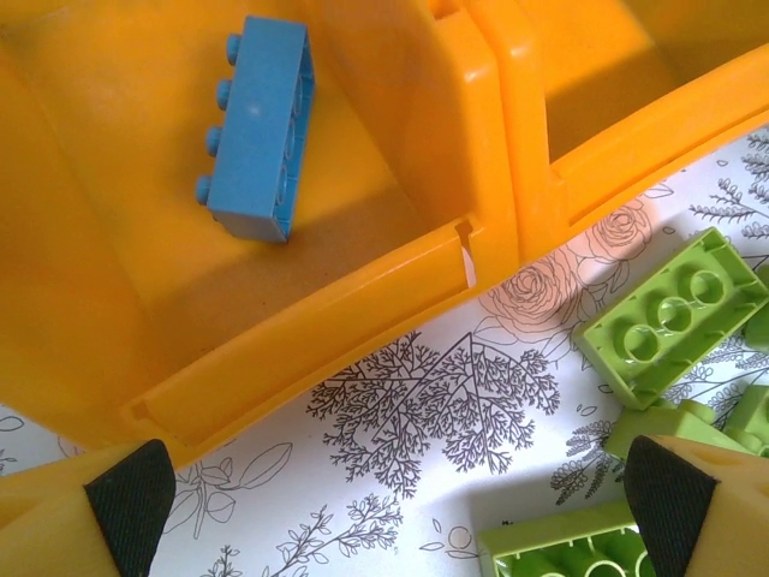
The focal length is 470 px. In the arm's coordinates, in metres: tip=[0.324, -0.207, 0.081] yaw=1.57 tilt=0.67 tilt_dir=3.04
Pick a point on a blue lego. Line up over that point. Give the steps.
Blue lego: pixel (249, 195)
Spot straight below the gripper: (381, 432)
Gap right in the picture ≈ -0.038 m
Gap up in the picture ≈ 0.069 m
Picture right, in the arm's axes = (cos(yaw), sin(yaw)) = (cos(1.57), sin(1.57)) = (0.001, 1.000)
Picture up, in the arm's axes = (-sin(yaw), cos(yaw)) = (-1.000, 0.001)
Move = gap right · picture right + gap up · picture up = -0.038 · (0.001, 1.000) + 0.069 · (-1.000, 0.001) = (-0.069, -0.038) m
Target = tip + move = (0.324, -0.207) + (-0.069, -0.038) = (0.255, -0.245) m
Distance to move = √((-0.069)² + (-0.038)²) = 0.079 m
Lined up to begin with (within 0.02 m)? 0.079 ≥ 0.02, so no
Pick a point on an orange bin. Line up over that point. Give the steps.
Orange bin: pixel (482, 129)
Spot straight below the gripper: (381, 432)
Gap right in the picture ≈ 0.021 m
Gap up in the picture ≈ 0.071 m
Picture right, in the arm's axes = (cos(yaw), sin(yaw)) = (cos(1.57), sin(1.57)) = (0.001, 1.000)
Picture up, in the arm's axes = (-sin(yaw), cos(yaw)) = (-1.000, 0.001)
Move = gap right · picture right + gap up · picture up = 0.021 · (0.001, 1.000) + 0.071 · (-1.000, 0.001) = (-0.071, 0.021) m
Target = tip + move = (0.324, -0.207) + (-0.071, 0.021) = (0.253, -0.186) m
Distance to move = √((-0.071)² + 0.021²) = 0.074 m
Lined up to begin with (within 0.02 m)? 0.074 ≥ 0.02, so no
